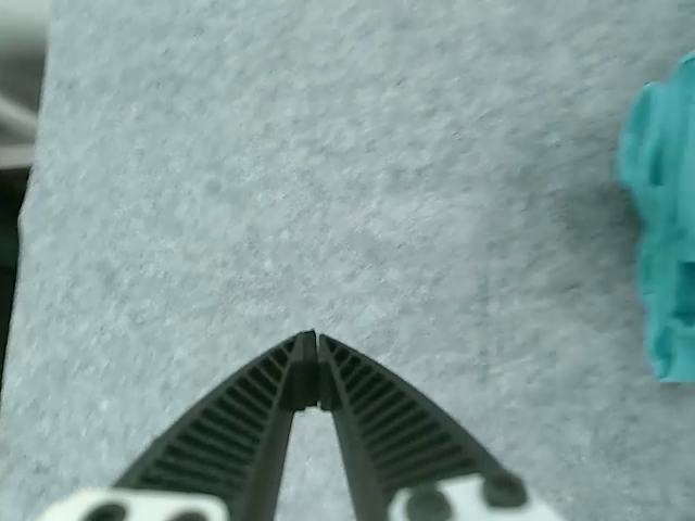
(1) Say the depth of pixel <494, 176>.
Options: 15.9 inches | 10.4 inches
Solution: 10.4 inches
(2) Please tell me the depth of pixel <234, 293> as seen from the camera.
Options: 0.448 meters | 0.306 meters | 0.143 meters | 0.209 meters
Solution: 0.306 meters
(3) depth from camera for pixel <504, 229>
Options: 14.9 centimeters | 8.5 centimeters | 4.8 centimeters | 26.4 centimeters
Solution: 26.4 centimeters
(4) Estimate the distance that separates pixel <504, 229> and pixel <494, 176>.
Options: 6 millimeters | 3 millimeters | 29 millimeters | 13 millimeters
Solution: 29 millimeters
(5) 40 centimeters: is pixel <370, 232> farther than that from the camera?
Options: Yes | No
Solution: No
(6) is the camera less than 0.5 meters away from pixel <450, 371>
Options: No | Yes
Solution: Yes
